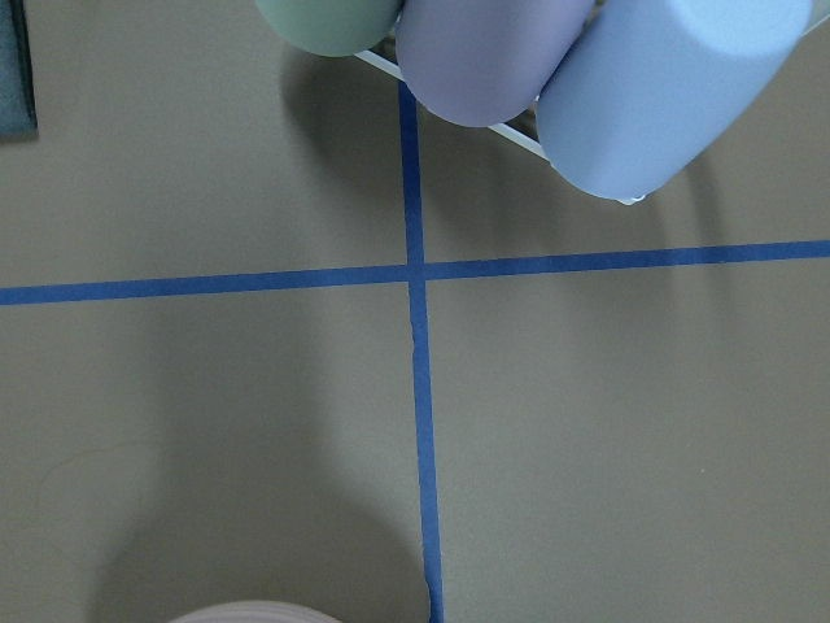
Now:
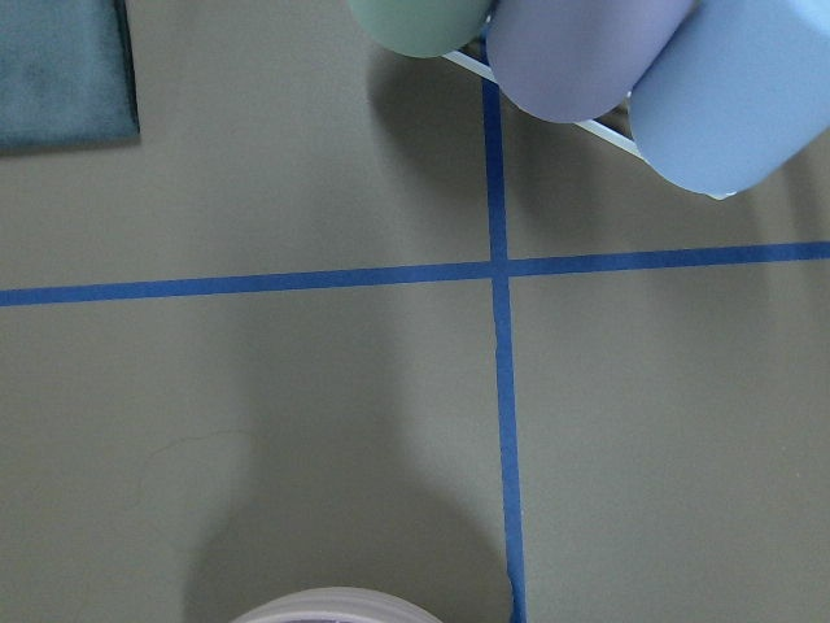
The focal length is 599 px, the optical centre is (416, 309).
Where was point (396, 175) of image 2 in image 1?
[311, 177]
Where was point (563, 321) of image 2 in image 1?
[479, 324]
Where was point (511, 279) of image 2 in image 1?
[428, 282]
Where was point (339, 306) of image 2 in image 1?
[252, 311]
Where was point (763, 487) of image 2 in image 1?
[670, 483]
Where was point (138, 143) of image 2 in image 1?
[35, 139]
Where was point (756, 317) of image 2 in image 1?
[663, 319]
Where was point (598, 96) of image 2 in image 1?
[506, 99]
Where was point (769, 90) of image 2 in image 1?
[660, 98]
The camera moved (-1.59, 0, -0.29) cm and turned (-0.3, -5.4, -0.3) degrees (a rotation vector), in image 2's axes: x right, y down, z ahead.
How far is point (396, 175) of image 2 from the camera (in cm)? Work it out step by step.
Match in image 1: (311, 177)
Lens distortion: small
Without the rotation = (311, 177) rotated by (0.3, 5.4, 0.3) degrees = (369, 175)
Disparity in x = 369 - 396 = -27 px
Pixels from centre = 369 - 416 = -47 px
Depth = (focal length × move right - pixels from centre × move ahead) / disparity = (599 × (-1.59) - (-47) × (-0.29)) / (-27) = (-952.41 - 13.63) / (-27) = -966.04 / (-27) = 35.8 cm
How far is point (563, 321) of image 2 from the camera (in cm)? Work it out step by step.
Match in image 1: (479, 324)
Lens distortion: small
Without the rotation = (479, 324) rotated by (0.3, 5.4, 0.3) degrees = (537, 322)
Disparity in x = 537 - 563 = -26 px
Pixels from centre = 537 - 416 = 121 px
Depth = (focal length × move right - pixels from centre × move ahead) / disparity = (599 × (-1.59) - 121 × (-0.29)) / (-26) = (-952.41 - (-35.09)) / (-26) = -917.32 / (-26) = 35.3 cm
